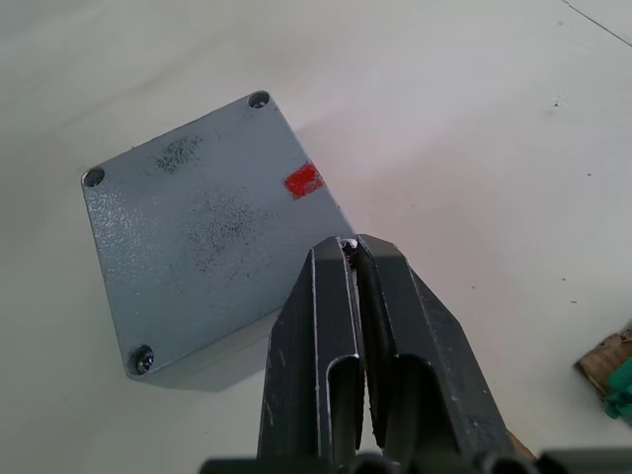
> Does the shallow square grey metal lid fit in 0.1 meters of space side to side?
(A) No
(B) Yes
B
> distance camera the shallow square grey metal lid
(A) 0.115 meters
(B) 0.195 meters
A
